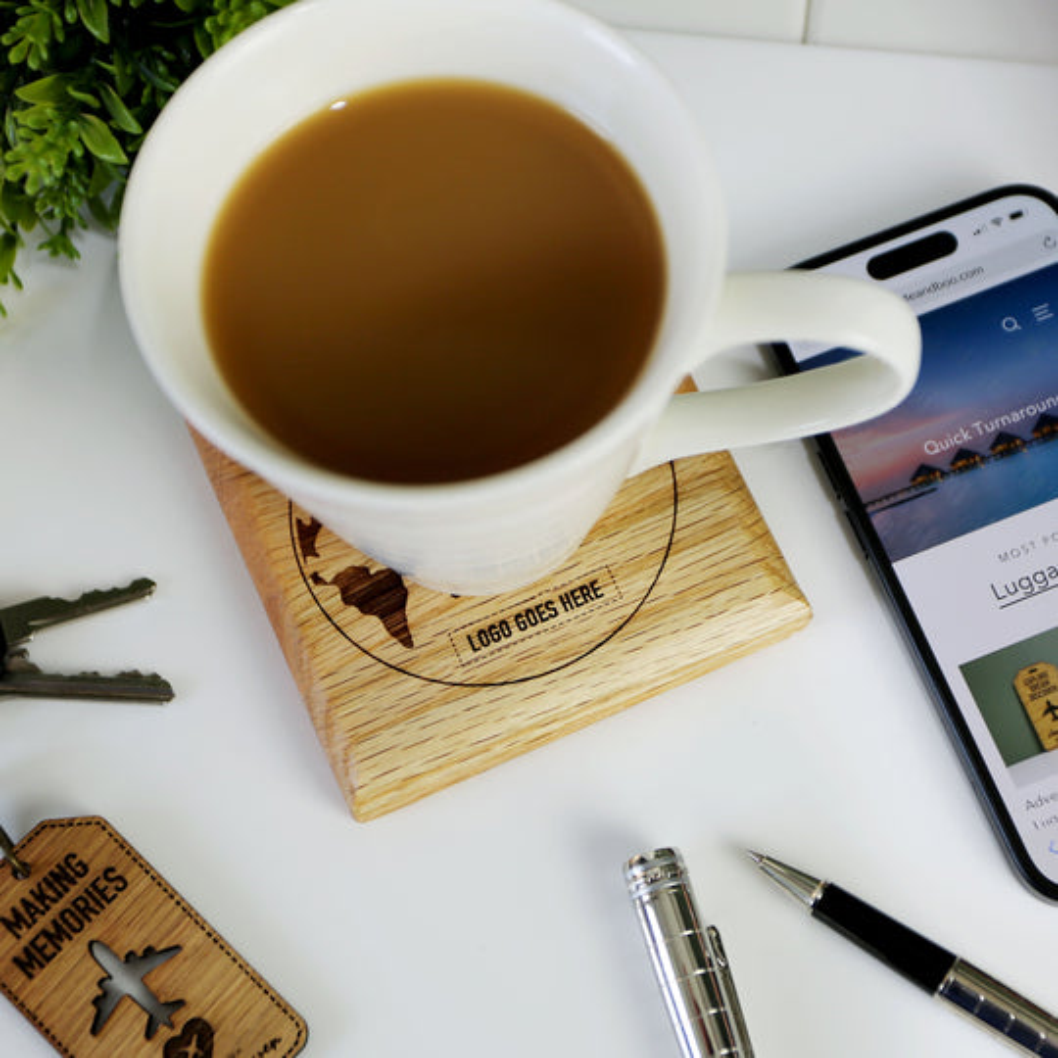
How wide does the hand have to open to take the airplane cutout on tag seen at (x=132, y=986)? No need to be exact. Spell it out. Two centimetres
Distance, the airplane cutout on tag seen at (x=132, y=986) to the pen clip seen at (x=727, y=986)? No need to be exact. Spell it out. Eleven centimetres
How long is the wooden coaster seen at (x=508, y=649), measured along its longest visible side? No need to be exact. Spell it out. Ten centimetres
